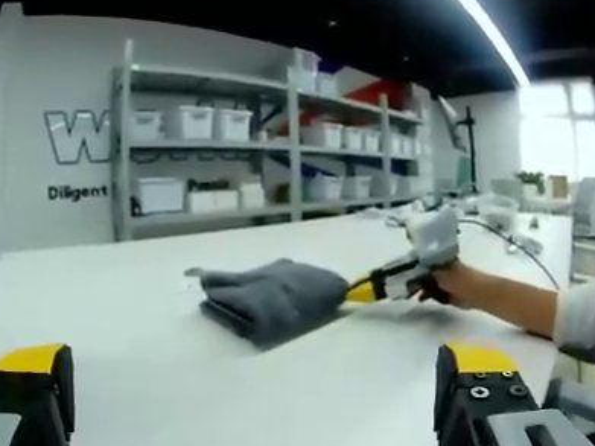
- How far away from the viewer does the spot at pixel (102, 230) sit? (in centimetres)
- about 257.6 cm
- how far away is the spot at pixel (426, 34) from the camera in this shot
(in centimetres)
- about 368.8 cm
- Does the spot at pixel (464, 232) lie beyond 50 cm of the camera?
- yes
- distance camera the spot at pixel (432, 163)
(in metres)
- about 5.507 m
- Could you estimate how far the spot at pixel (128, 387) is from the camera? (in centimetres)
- about 27.7 cm
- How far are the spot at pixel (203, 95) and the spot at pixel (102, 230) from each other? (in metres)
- about 1.625 m
